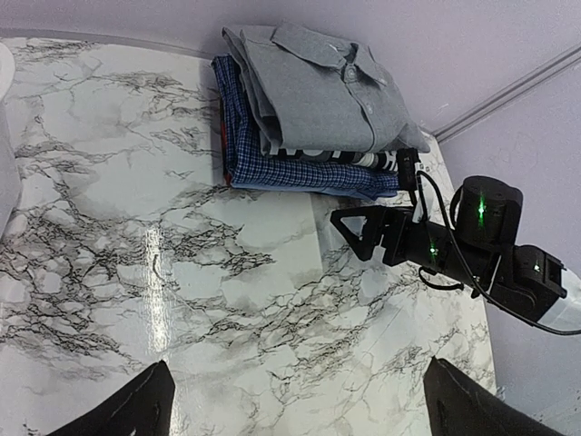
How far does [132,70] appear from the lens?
34.6cm

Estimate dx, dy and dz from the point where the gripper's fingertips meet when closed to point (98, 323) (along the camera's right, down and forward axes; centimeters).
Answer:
(-19.1, 4.3, 14.9)

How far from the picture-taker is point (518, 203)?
0.245 metres

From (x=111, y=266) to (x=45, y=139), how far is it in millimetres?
171

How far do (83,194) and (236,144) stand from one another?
177mm

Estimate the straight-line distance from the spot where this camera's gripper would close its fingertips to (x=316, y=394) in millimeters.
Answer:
292

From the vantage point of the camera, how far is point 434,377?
0.086m

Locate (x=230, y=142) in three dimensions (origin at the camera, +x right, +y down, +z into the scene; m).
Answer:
(-0.075, -0.093, 0.336)

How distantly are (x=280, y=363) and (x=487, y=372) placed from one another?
554 millimetres

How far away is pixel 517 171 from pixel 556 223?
0.165 metres

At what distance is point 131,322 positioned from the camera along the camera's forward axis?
260 mm

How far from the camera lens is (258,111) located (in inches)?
11.57

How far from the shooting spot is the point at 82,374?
215 mm

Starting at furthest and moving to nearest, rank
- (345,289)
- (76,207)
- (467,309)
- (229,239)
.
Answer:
(467,309) → (345,289) → (229,239) → (76,207)

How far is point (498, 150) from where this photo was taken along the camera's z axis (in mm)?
667

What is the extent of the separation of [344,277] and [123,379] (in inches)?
12.15

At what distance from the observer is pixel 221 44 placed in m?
0.424

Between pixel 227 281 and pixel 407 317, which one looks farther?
pixel 407 317

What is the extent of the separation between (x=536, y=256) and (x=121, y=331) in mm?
424

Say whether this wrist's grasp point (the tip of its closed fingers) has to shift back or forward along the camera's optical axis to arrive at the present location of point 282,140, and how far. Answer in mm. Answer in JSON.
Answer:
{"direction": "forward", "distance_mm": 174}

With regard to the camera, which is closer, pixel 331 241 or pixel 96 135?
pixel 96 135

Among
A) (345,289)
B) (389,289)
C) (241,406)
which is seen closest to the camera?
(241,406)

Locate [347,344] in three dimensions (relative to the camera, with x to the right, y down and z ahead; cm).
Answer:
(6.9, 16.2, 38.7)

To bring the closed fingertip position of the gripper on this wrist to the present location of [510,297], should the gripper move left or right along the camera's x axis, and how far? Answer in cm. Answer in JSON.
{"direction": "right", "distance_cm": 21.7}

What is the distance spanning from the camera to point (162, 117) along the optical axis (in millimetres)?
351

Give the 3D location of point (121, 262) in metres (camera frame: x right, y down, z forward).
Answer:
(-0.177, 0.038, 0.275)

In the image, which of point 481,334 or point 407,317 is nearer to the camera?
point 407,317
